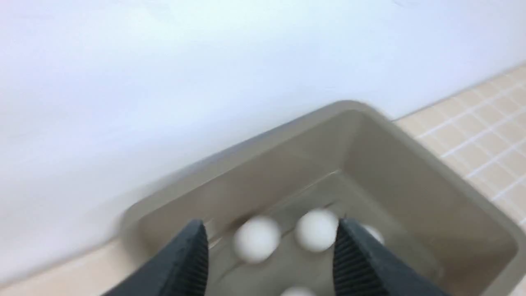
**How much is the width of the white ball @ 258,234? (in inches)**
roughly 2.0 inches

**please estimate depth for the white ball @ 258,234
(in inches)**
roughly 13.7 inches

